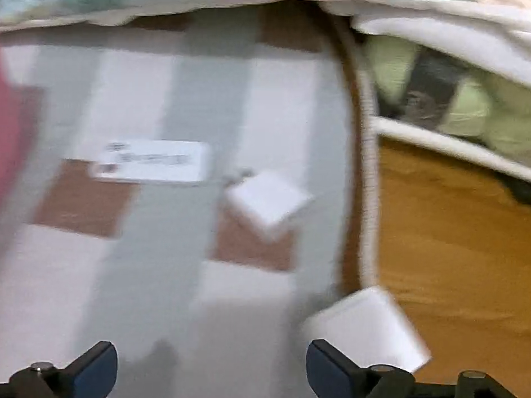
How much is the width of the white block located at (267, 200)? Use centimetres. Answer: Approximately 4 centimetres.
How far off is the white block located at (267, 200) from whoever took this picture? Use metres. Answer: 0.27 metres.
